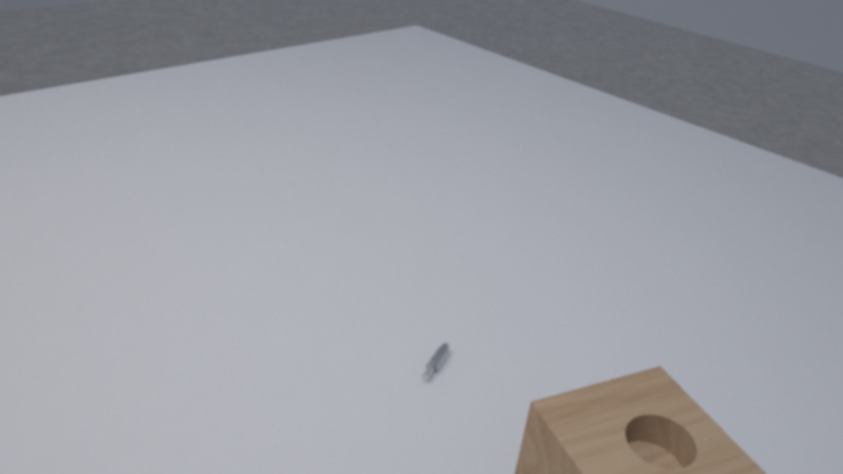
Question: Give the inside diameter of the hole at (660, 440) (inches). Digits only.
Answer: 1.4

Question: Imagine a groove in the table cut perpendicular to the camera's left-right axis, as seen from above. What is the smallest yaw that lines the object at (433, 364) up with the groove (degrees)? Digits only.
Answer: 23

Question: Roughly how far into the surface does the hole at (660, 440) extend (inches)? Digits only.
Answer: 0.8

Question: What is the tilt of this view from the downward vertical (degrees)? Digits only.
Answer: 58

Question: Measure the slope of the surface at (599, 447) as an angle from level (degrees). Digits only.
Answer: 0

